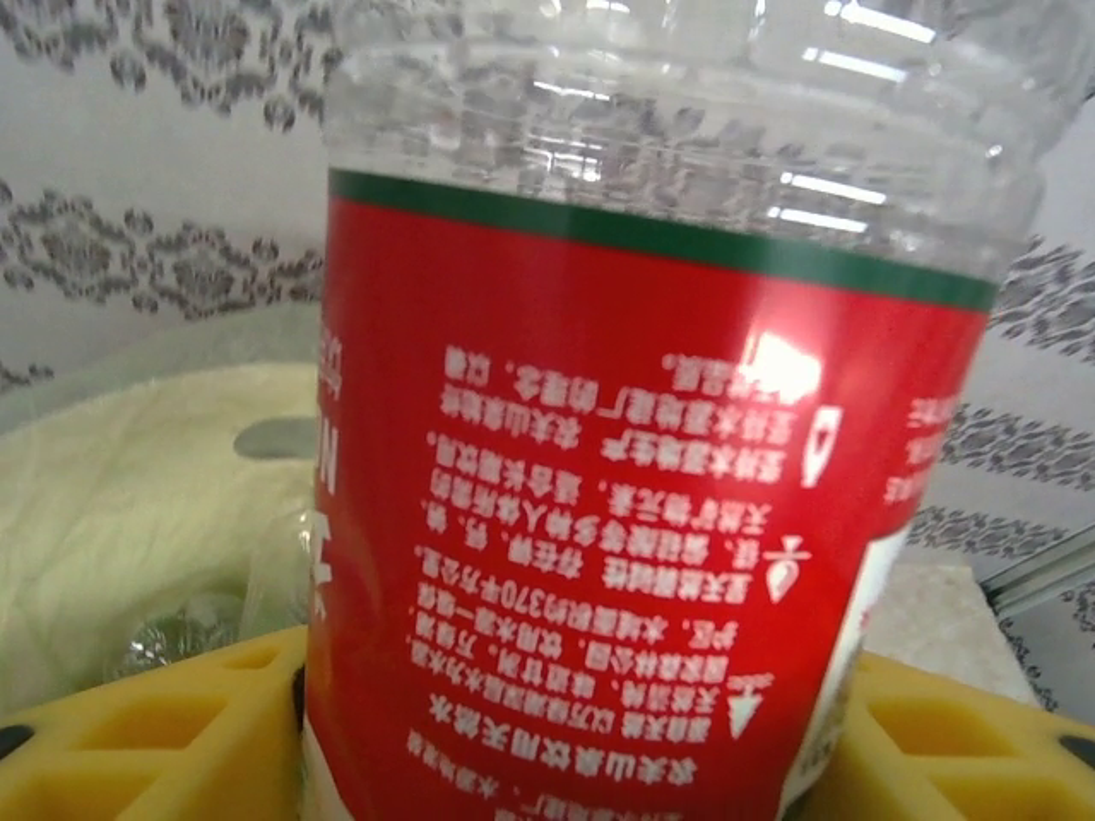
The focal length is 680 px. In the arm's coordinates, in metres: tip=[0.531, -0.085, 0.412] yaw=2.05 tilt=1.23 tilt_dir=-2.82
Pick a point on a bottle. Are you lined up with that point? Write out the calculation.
Bottle: pixel (671, 255)
Spot straight below the gripper: (541, 661)
Error right in the picture ≈ -0.018 m, ignoring height (the point only appears right of the landing spot because of the viewpoint)
Error up in the picture ≈ 0.003 m
Picture right, in the arm's axes = (cos(yaw), sin(yaw)) = (cos(2.05), sin(2.05)) = (-0.461, 0.887)
Picture up, in the arm's axes = (-sin(yaw), cos(yaw)) = (-0.887, -0.461)
Move = error right * picture right + error up * picture up = -0.018 * (-0.461, 0.887) + 0.003 * (-0.887, -0.461) = (0.006, -0.017) m
New position = tip + move = (0.531, -0.085) + (0.006, -0.017) = (0.537, -0.102) m
Distance to move = sqrt(0.006^2 + (-0.017)^2) = 0.018 m
Lined up (within 0.02 m)? 0.018 < 0.02, so yes
